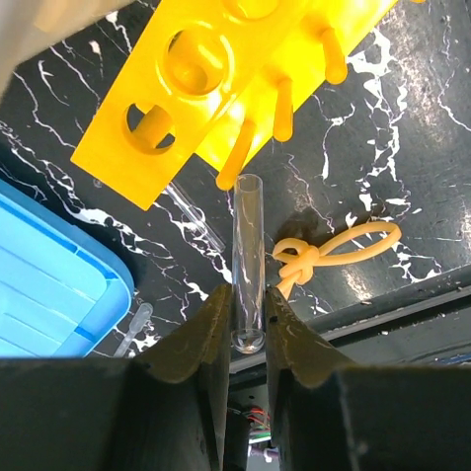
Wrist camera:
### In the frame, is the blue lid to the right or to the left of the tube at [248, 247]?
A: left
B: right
A

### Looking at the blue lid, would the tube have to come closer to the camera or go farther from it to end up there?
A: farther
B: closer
A

